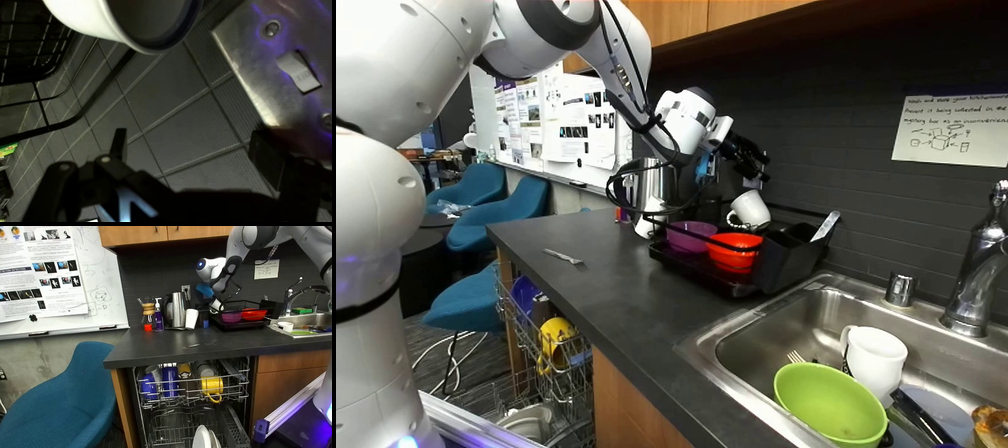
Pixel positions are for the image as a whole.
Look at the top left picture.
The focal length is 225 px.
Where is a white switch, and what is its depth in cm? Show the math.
Location: (298, 72)
Endpoints: (285, 53), (310, 91)
Size in pixels = √((310 − 285)² + (91 − 53)²) = 45 px
Physical size ≈ 2.5 cm
Depth = focal length × physical size ÷ size in pixels = 225 × 2.5 ÷ 45 = 12.5 cm
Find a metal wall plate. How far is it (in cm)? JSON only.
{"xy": [246, 58], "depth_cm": 14.7}
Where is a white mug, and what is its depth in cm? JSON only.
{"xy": [86, 18], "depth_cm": 12.7}
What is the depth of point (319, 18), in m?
0.117
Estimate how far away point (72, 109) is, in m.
0.360
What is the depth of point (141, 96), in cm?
23.5
